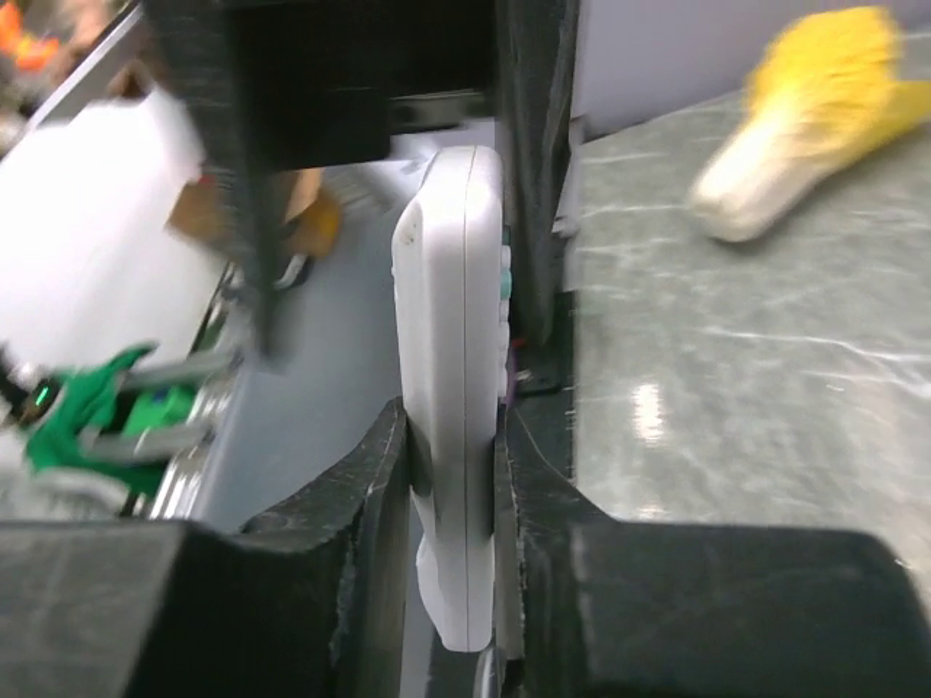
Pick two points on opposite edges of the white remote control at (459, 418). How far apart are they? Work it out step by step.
True size ≈ 12.4 cm
Opposite edges: (444, 149), (473, 650)
Size in the image = √((473 − 444)² + (650 − 149)²) = 502 px
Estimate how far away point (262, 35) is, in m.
0.149
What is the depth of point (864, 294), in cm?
45.3
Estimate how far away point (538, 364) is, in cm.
56.2
